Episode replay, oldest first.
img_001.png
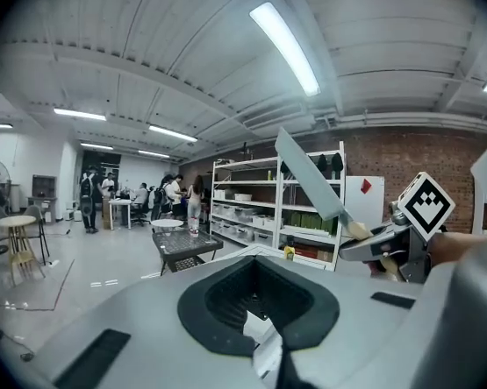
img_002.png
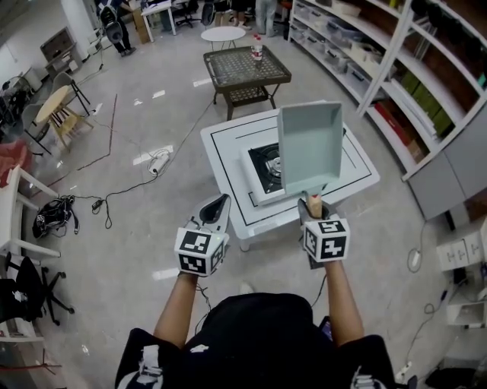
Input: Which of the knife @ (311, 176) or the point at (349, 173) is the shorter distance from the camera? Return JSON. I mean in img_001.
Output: {"answer": "knife @ (311, 176)"}
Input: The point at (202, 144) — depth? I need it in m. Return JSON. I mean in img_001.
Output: {"answer_m": 4.43}
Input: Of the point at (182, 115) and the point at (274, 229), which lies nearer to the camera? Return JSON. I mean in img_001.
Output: {"answer": "point at (274, 229)"}
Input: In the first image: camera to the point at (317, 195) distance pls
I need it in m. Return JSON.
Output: {"answer_m": 0.19}
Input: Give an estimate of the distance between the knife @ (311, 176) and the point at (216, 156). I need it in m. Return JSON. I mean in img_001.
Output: {"answer_m": 4.61}
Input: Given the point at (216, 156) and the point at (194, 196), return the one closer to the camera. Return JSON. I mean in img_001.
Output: {"answer": "point at (194, 196)"}
